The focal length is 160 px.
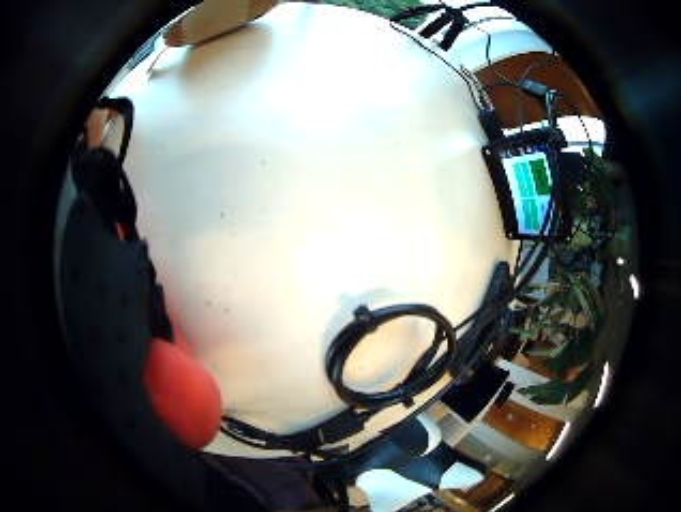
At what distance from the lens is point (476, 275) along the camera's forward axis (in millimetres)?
103

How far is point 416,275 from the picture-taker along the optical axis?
0.086m

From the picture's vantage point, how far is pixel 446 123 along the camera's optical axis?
83mm

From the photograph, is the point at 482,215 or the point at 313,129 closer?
the point at 313,129

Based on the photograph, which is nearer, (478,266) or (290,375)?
(290,375)

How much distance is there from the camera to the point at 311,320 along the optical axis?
7.4 centimetres

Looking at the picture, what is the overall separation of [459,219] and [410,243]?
4.7 centimetres

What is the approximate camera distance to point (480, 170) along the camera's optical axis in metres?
0.095

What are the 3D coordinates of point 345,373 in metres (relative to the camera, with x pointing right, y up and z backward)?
(0.003, -0.072, -0.086)

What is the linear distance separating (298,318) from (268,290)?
19 millimetres

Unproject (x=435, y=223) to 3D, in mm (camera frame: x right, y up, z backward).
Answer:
(56, 19, -86)

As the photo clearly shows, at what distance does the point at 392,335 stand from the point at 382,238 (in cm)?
5.9

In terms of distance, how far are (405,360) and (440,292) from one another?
0.054 m

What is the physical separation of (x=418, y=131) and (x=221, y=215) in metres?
0.118

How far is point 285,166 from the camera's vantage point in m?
0.062

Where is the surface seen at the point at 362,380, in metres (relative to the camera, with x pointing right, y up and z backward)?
(0.014, -0.082, -0.090)

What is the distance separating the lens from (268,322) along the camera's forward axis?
6.9 cm

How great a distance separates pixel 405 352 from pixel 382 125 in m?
0.141

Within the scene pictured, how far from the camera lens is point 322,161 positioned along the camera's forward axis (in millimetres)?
66

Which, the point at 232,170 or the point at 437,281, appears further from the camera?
the point at 437,281

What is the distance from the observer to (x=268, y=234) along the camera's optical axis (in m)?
0.064
